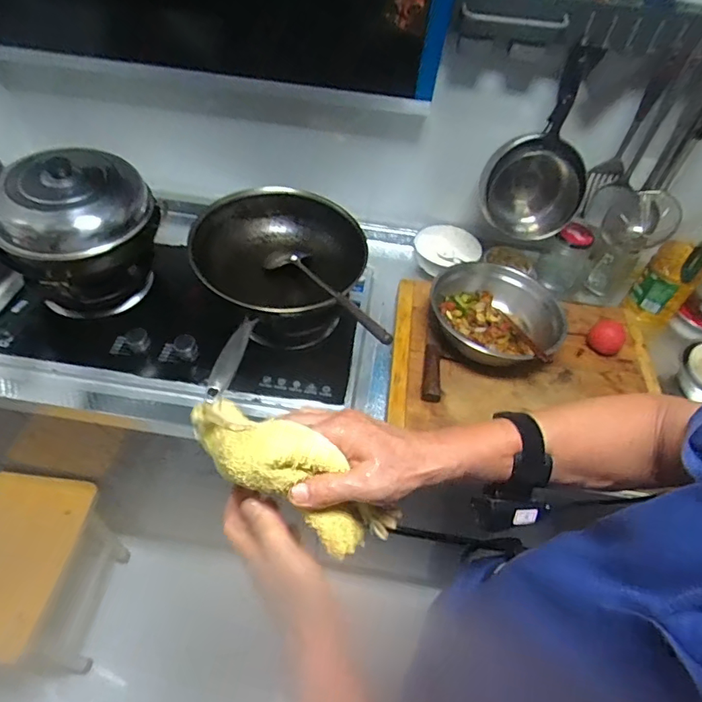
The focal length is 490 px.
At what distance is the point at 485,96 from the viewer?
88.1 centimetres

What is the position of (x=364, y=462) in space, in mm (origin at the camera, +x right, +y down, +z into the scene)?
(11, 89, 394)

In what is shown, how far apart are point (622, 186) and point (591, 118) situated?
0.150 meters

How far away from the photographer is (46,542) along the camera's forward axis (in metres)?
1.059

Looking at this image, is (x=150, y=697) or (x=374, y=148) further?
(x=150, y=697)

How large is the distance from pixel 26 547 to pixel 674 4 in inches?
59.30

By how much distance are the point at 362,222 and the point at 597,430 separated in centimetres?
81.4

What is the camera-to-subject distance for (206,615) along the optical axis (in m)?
1.488

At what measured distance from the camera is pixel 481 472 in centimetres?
42.0

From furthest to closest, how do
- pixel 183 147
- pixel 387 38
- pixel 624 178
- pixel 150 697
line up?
pixel 150 697 > pixel 183 147 > pixel 624 178 > pixel 387 38

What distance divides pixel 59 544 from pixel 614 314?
125.9cm

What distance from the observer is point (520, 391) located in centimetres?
86.6

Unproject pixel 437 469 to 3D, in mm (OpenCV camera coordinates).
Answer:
(71, 98, 407)

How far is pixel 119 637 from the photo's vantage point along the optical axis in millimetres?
1364

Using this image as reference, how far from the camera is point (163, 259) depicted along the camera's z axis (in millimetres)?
1095

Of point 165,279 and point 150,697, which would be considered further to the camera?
point 150,697

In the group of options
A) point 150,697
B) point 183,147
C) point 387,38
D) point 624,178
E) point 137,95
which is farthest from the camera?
point 150,697

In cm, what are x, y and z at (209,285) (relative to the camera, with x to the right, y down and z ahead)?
(-24.1, -11.2, 84.3)

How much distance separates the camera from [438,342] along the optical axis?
2.992ft

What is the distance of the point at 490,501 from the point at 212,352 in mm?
883

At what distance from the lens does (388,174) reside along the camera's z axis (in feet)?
3.797

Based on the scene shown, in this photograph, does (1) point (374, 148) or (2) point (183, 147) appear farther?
(2) point (183, 147)

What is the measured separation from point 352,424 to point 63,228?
713 millimetres
